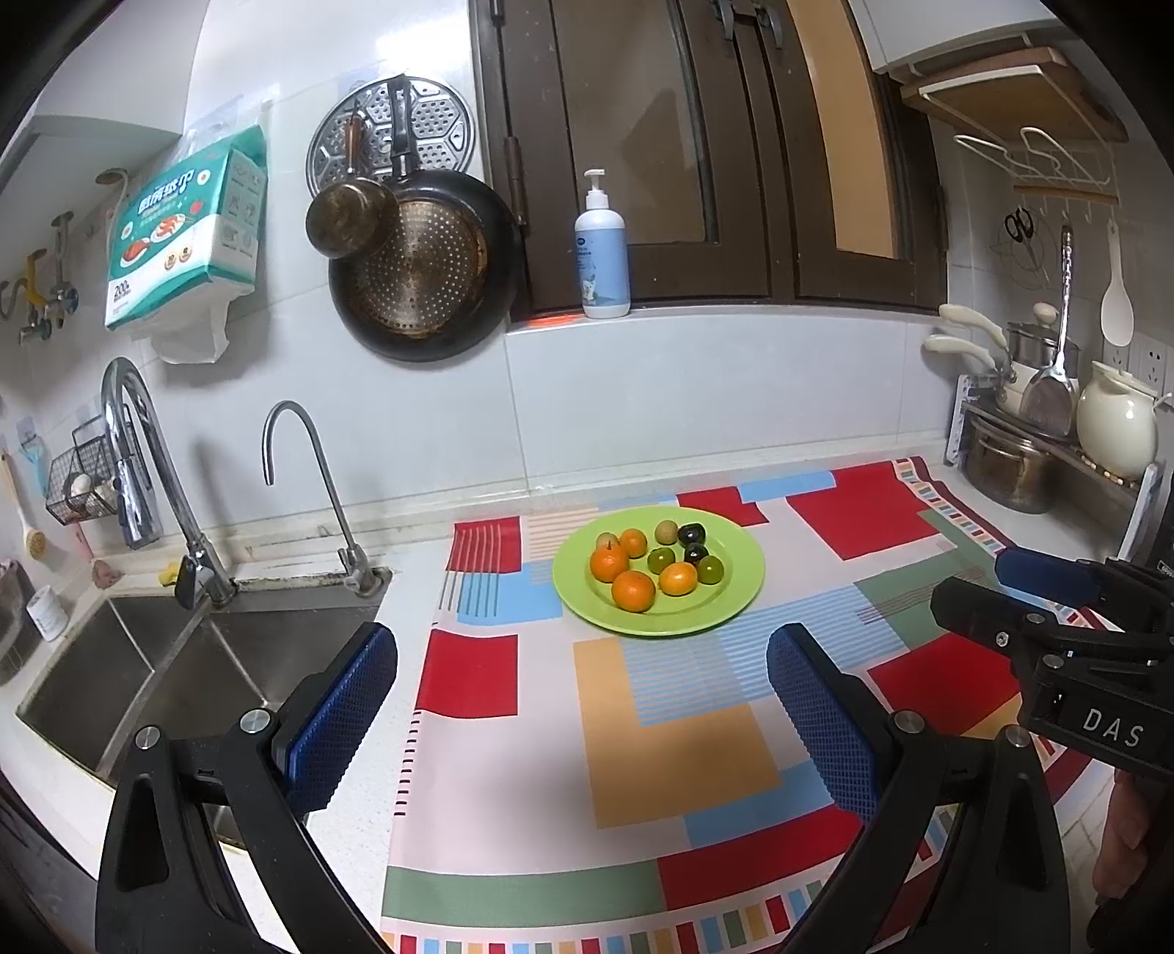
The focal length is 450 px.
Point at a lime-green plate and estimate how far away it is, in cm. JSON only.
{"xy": [734, 588], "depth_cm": 41.1}
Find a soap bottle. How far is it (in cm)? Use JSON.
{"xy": [602, 250], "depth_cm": 46.0}
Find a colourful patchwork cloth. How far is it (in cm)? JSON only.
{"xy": [683, 720], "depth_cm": 30.2}
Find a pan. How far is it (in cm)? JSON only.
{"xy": [423, 265], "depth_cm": 40.5}
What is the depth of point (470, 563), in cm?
50.4
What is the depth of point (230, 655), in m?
0.411
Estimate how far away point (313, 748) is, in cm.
6.5
